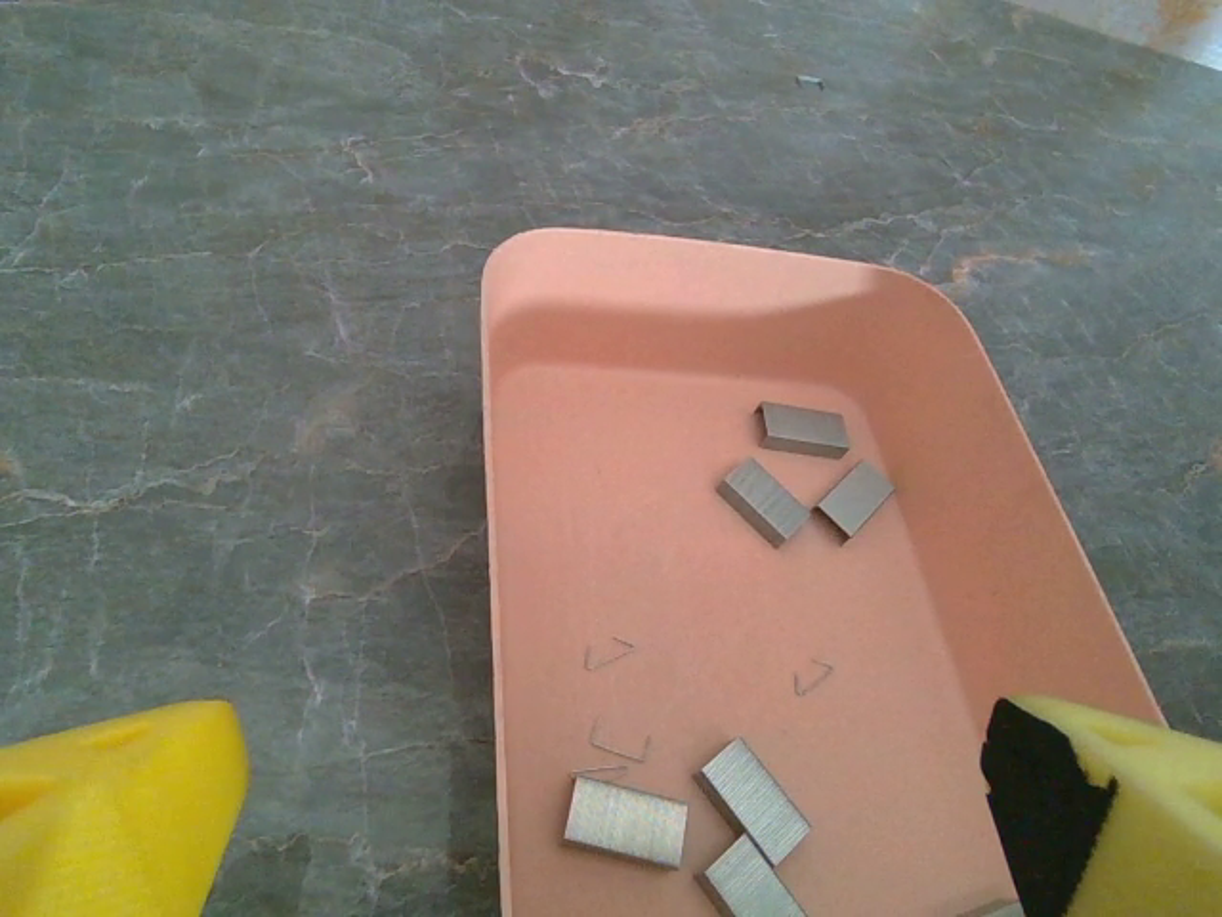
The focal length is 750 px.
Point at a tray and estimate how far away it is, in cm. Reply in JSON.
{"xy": [631, 497], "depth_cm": 19.5}
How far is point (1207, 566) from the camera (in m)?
0.24
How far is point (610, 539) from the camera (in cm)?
18.7
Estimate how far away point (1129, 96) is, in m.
0.43
